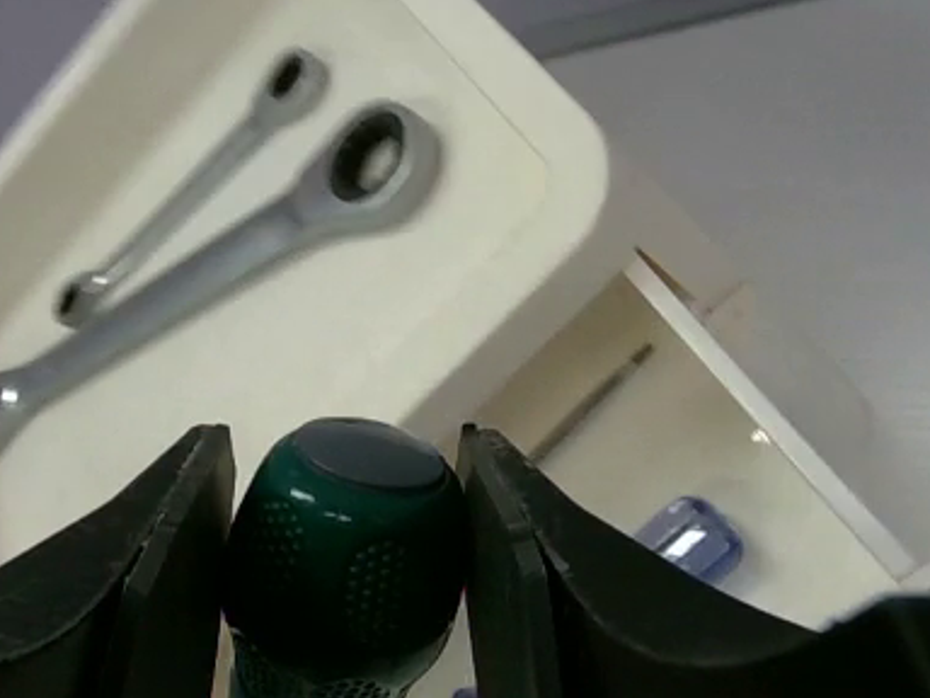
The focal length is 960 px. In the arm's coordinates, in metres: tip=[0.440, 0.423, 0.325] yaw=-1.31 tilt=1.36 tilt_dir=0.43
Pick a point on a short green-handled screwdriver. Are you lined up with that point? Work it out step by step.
Short green-handled screwdriver: at (333, 624)
Spot straight below the gripper: (342, 449)
Offset right in the picture ≈ 0.009 m
Offset up in the picture ≈ -0.028 m
Picture right, in the arm's axes = (cos(yaw), sin(yaw)) = (cos(-1.31), sin(-1.31)) = (0.258, -0.966)
Picture up, in the arm's axes = (-sin(yaw), cos(yaw)) = (0.966, 0.258)
Move = offset right * picture right + offset up * picture up = 0.009 * (0.258, -0.966) + (-0.028) * (0.966, 0.258) = (-0.025, -0.016) m
Target = tip + move = (0.440, 0.423) + (-0.025, -0.016) = (0.415, 0.407) m
Distance to move = sqrt((-0.025)^2 + (-0.016)^2) = 0.030 m
Lined up (within 0.02 m)? 0.030 >= 0.02, so no
